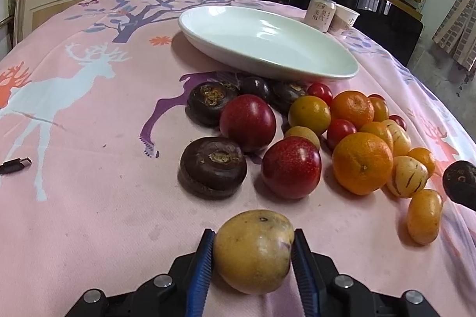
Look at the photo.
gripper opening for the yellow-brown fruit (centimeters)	3
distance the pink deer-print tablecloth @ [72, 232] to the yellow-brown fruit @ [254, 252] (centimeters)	10
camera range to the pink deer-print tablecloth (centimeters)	10
